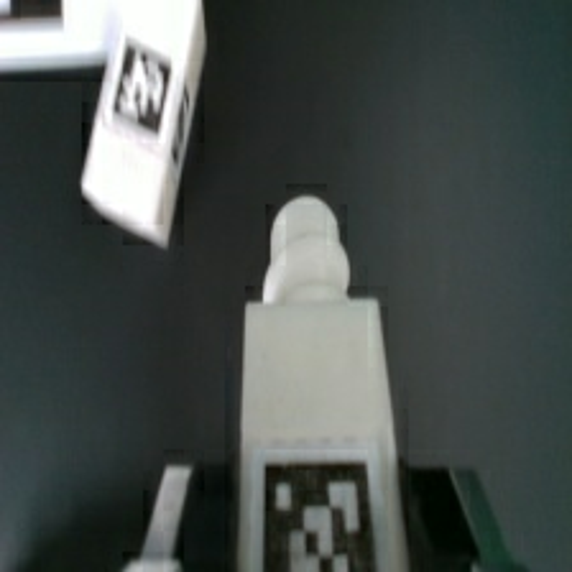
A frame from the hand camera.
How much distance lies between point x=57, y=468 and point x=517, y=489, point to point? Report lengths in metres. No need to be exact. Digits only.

0.22

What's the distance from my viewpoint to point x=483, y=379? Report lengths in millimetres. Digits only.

210

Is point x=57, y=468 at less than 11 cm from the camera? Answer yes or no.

no

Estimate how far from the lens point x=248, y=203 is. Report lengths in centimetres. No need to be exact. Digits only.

20

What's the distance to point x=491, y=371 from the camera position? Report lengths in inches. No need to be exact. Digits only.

8

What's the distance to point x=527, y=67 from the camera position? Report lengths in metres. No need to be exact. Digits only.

0.23

